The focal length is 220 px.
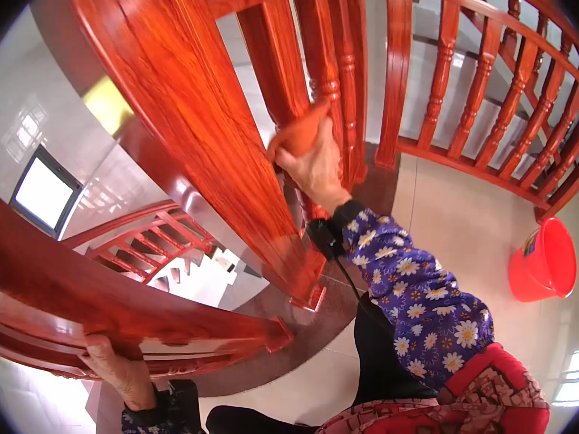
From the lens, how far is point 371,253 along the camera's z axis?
0.272 metres

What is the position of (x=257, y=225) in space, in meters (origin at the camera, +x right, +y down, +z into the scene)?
(-0.030, 0.008, 0.211)

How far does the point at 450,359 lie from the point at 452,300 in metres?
0.085

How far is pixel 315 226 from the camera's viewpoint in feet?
1.064

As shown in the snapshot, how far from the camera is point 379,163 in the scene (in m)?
0.911

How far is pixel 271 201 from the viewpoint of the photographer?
0.226 meters

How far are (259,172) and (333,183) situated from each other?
15.5 centimetres

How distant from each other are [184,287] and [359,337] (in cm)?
175.9

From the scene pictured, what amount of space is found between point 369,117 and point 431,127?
0.403 metres

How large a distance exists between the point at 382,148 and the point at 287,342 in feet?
2.734

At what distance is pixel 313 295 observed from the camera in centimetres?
69.1

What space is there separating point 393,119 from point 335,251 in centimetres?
64.8

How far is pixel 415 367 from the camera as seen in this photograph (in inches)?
6.99

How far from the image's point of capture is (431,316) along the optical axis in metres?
0.191

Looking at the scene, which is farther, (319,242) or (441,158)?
(441,158)

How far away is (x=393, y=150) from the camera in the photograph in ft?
2.778

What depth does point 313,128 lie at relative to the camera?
0.277m

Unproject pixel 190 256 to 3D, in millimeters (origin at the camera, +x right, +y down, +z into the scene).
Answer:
(-1009, 401, 2103)

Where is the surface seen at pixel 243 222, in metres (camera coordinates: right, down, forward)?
(-0.038, 0.005, 0.185)
